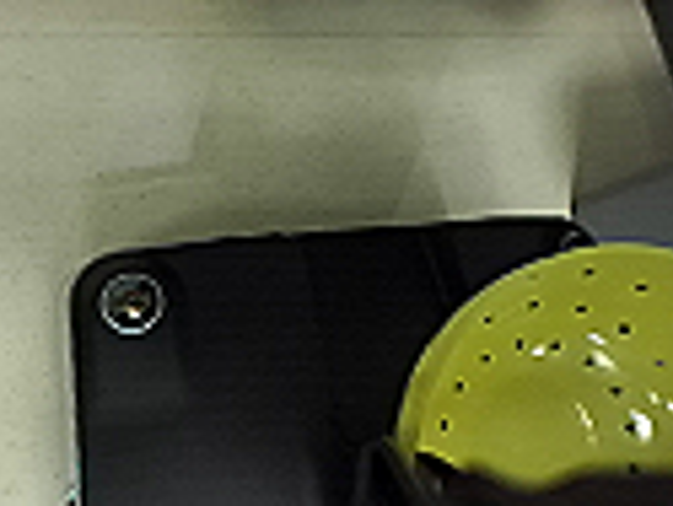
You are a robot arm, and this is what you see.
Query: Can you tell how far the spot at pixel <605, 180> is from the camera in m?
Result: The depth is 1.155 m.
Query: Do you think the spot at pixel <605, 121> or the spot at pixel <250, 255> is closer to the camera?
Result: Looks like the spot at pixel <250, 255>.
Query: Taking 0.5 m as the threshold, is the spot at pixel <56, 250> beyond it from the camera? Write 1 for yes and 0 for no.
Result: 1
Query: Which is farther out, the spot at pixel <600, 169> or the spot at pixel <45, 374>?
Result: The spot at pixel <600, 169> is deeper.
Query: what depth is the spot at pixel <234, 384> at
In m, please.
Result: Its depth is about 0.450 m.
